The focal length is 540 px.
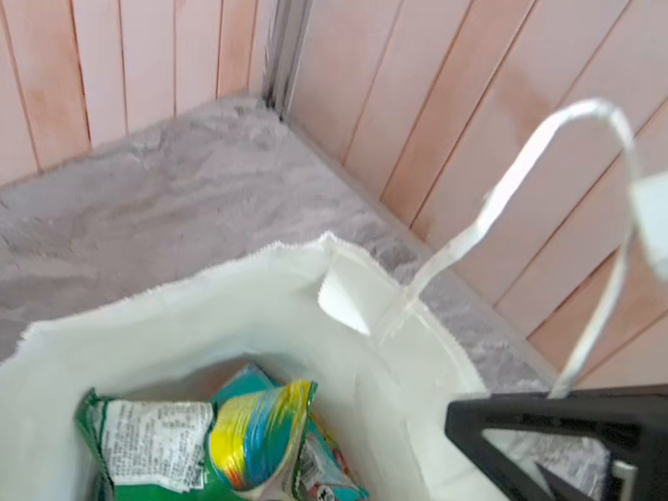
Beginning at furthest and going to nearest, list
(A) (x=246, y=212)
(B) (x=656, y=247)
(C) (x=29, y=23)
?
(A) (x=246, y=212)
(C) (x=29, y=23)
(B) (x=656, y=247)

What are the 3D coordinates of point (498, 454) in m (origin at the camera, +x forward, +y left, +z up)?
(0.229, -0.063, -0.076)

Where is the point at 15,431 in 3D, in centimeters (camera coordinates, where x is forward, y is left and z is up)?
(23.0, 14.7, -7.8)

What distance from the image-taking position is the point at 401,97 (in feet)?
2.098

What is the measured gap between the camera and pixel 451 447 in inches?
9.85

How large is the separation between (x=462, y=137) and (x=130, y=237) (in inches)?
14.57

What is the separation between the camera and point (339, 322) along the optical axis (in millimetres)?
289

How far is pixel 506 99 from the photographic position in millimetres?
562

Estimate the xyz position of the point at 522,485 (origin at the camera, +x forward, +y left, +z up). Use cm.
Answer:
(22.1, -7.0, -8.4)

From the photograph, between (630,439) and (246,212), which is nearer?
(630,439)

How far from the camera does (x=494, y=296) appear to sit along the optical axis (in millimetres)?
679

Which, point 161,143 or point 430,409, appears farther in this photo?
point 161,143

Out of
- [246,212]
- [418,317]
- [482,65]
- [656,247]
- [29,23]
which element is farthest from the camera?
[246,212]

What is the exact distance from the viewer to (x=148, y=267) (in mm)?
535

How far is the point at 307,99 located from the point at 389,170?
0.148 m

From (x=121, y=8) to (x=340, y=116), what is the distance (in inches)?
11.77

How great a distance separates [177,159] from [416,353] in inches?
17.93

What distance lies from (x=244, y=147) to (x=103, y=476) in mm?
447

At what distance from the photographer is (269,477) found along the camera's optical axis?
302 millimetres

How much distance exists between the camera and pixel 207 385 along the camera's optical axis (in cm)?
34.8

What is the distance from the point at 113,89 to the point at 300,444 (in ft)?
1.436

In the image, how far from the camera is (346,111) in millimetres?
703

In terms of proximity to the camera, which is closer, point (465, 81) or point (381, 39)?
point (465, 81)
